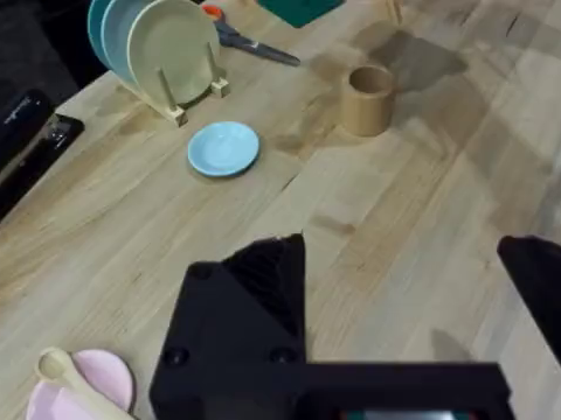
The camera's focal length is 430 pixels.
**What's the depth of the pink plate at (111,375) in this frame? Measure in mm. Number only.**
348

**How far would I have to move to get from pixel (228,118) to pixel (124,347) in a straight line? Measure in mm. Number only.**
280

**Between the wooden spoon at (64,376) and the pink plate at (111,375), how far is it? Measure in mm. Number only.**
34

